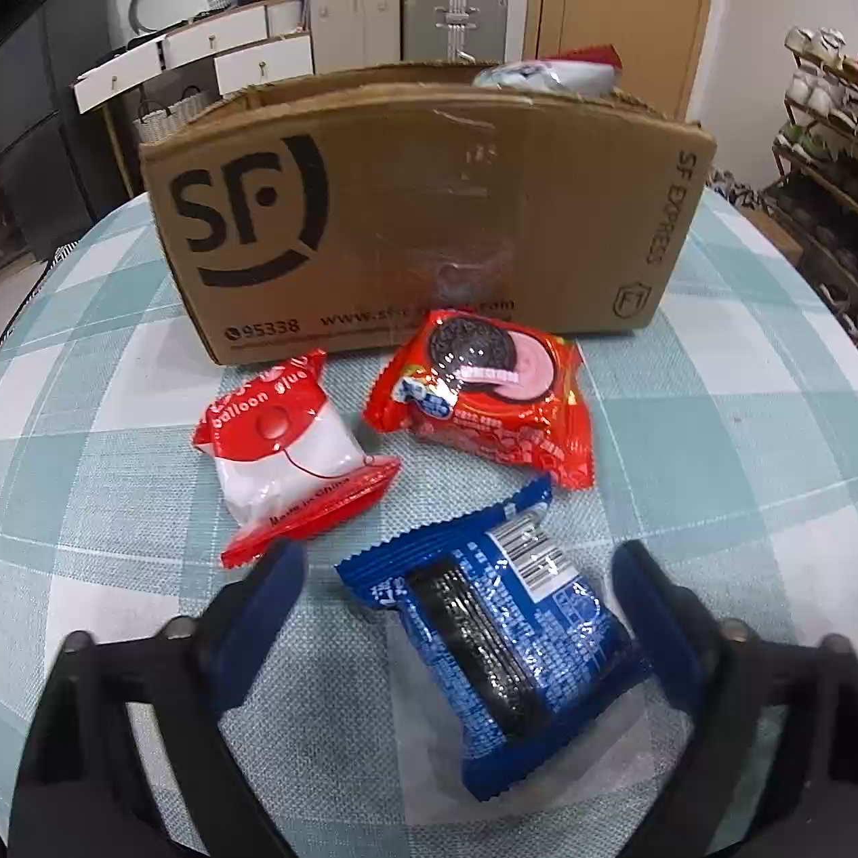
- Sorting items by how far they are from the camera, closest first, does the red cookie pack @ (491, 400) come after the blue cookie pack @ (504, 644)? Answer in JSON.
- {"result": "yes"}
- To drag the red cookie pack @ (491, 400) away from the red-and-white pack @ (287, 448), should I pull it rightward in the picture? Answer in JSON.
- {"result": "yes"}
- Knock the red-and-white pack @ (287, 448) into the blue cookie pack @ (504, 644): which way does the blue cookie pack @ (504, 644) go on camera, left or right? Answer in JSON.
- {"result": "right"}
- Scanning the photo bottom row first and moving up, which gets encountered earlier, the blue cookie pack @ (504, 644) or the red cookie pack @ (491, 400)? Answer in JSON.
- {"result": "the blue cookie pack"}
